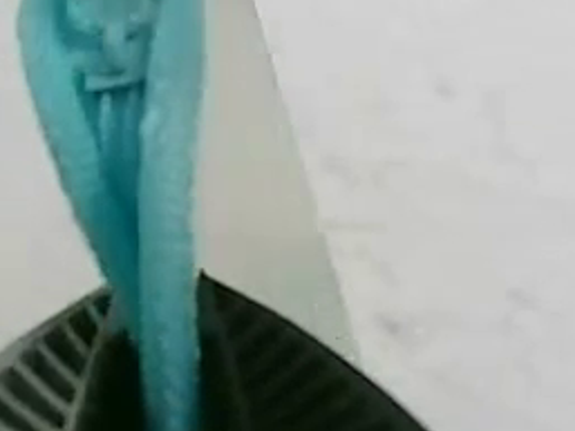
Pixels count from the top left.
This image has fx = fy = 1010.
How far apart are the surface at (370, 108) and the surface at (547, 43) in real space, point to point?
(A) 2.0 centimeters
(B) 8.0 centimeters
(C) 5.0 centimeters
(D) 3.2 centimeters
(B) 8.0 centimeters

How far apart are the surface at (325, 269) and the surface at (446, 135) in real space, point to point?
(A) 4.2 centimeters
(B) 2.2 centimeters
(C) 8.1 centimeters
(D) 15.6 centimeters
(C) 8.1 centimeters

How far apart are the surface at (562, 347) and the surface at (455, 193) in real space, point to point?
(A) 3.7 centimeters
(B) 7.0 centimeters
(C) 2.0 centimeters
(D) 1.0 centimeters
(B) 7.0 centimeters

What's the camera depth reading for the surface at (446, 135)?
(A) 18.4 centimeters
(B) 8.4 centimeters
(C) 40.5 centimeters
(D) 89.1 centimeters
(C) 40.5 centimeters

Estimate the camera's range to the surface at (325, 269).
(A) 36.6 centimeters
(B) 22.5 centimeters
(A) 36.6 centimeters

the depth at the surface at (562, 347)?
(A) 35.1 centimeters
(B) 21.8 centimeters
(A) 35.1 centimeters

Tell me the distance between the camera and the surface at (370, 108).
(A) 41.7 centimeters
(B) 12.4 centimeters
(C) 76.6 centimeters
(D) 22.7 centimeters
(A) 41.7 centimeters

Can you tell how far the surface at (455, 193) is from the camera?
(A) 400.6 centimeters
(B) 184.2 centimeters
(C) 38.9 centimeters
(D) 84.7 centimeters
(C) 38.9 centimeters

